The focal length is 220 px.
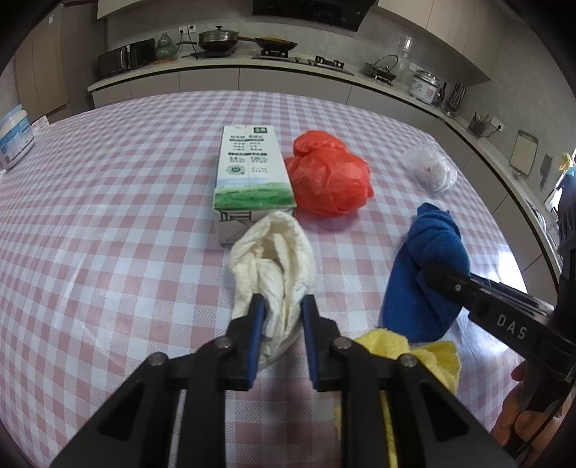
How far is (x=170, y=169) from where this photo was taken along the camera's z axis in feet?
0.682

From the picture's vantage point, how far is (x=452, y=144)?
120.2 cm

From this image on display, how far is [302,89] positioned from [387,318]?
156.5 cm

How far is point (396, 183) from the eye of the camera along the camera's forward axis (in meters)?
0.250

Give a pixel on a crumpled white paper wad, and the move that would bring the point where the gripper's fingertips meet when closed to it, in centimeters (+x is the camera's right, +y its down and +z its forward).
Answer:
(274, 259), offset (-0.4, -2.6, 0.0)

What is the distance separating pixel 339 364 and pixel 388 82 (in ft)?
6.904

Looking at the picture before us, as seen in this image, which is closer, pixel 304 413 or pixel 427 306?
pixel 304 413

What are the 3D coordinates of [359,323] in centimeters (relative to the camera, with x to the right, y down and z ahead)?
(5.4, 5.4, 13.9)

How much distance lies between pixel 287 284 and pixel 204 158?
0.601 ft

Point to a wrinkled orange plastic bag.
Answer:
(329, 180)

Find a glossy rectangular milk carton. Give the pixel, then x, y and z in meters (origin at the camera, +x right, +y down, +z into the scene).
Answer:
[250, 173], at (-0.023, -0.053, 0.157)

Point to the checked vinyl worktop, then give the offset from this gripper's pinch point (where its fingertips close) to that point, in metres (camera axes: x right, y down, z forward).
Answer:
(108, 216), offset (-0.165, -0.062, 0.032)

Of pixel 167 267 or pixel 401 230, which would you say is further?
pixel 401 230

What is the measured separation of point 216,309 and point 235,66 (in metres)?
1.600

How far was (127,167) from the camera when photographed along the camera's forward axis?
20.5 centimetres

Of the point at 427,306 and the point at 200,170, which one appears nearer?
the point at 427,306

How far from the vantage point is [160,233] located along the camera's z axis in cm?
16.1

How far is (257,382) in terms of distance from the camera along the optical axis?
11.0cm

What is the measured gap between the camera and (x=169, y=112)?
0.302 m

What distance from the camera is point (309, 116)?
1.104 ft

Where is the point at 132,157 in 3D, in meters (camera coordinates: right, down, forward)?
(-0.189, -0.111, 0.217)
